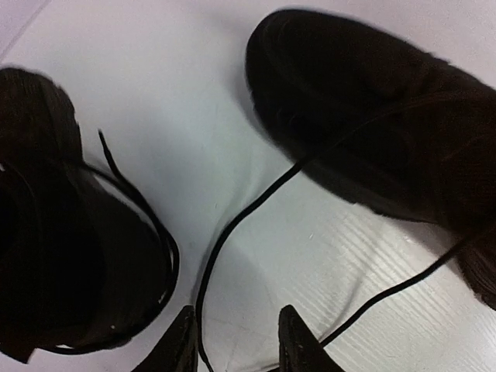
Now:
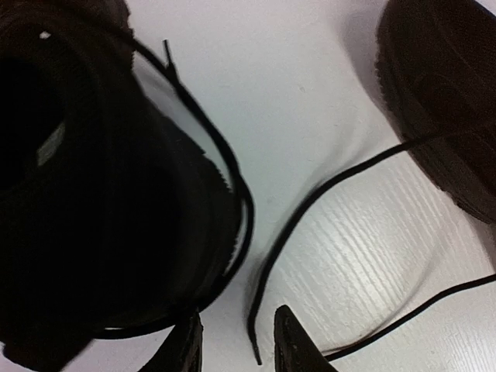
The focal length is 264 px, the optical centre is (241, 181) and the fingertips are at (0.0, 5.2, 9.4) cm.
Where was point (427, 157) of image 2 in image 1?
[323, 177]
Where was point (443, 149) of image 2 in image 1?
[321, 168]
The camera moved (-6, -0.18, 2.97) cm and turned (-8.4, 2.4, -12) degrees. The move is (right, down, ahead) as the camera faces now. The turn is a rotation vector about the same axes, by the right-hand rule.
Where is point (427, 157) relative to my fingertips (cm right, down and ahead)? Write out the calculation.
Match in image 1: (323, 177)
Lens distortion: too large to triangulate
Estimated depth ~ 12.2 cm
Right of the camera ~ 10.4 cm
Down from the camera ~ -1.3 cm
From the fingertips = (right, down, depth) - fingertips = (10.4, -1.3, 12.2) - (0.0, 5.2, 9.4) = (10.4, -6.5, 2.8) cm
Would closing now pinch that exact spot? no
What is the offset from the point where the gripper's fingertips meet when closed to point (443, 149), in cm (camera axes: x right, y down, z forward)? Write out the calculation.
Match in image 1: (321, 168)
Lens distortion: too large to triangulate
Estimated depth ~ 10.7 cm
Right of the camera ~ 10.3 cm
Down from the camera ~ -1.6 cm
From the fingertips = (right, down, depth) - fingertips = (10.3, -1.6, 10.7) - (0.0, 5.2, 9.4) = (10.3, -6.8, 1.3) cm
Would closing now pinch that exact spot? no
